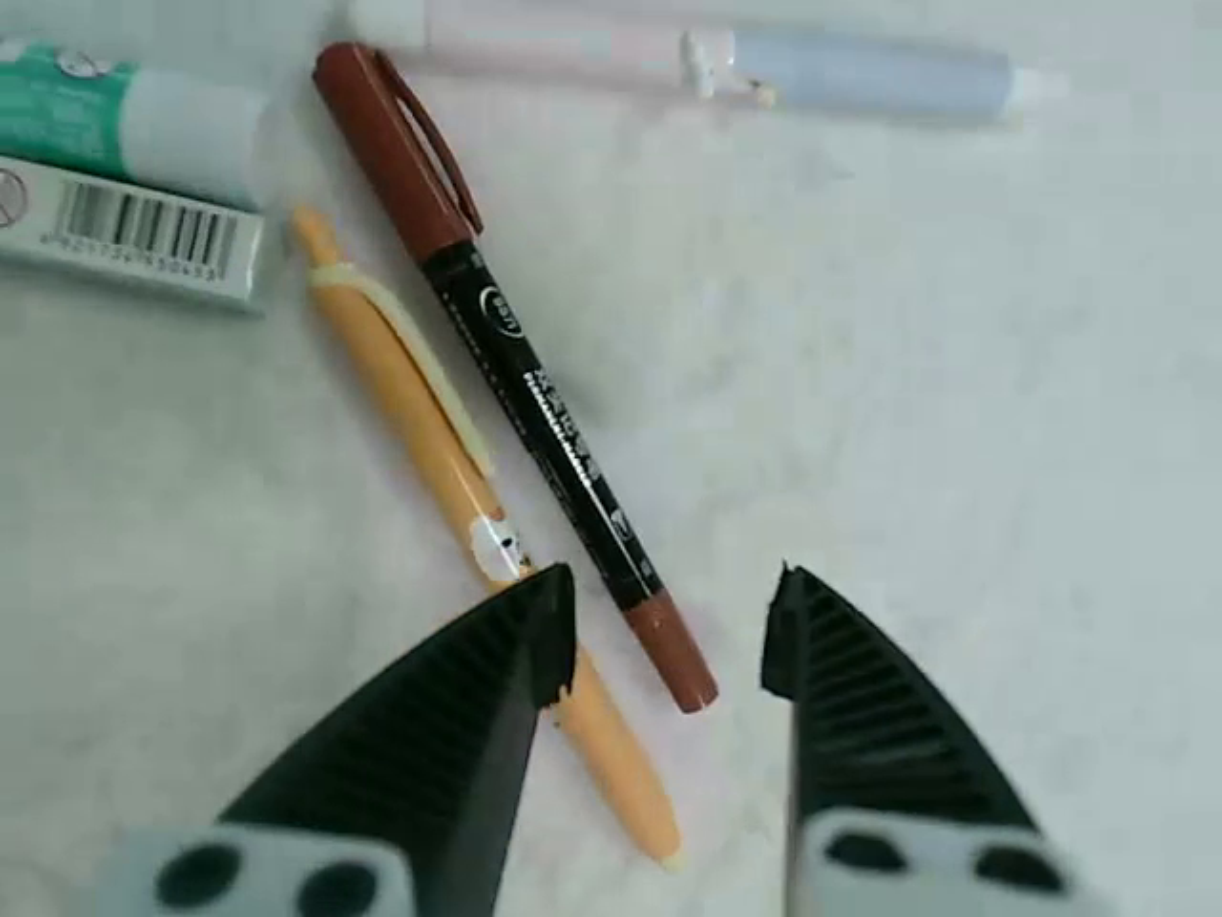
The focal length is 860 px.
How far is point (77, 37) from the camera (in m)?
0.168
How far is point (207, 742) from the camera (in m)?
0.172
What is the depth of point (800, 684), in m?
0.107
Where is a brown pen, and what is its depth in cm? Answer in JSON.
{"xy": [518, 402], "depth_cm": 17.4}
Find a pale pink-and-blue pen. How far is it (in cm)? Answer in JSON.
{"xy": [764, 65], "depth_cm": 18.8}
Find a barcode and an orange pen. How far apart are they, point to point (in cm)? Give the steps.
Barcode: pixel (134, 191), depth ≈ 15.7 cm
Orange pen: pixel (461, 497), depth ≈ 17.3 cm
Offset across the image ≈ 7.9 cm
Depth offset = 17.3 - 15.7 = 1.6 cm
Straight-line distance = √(offset across the image² + depth offset²) = √(7.9² + 1.6²) = 8.1 cm
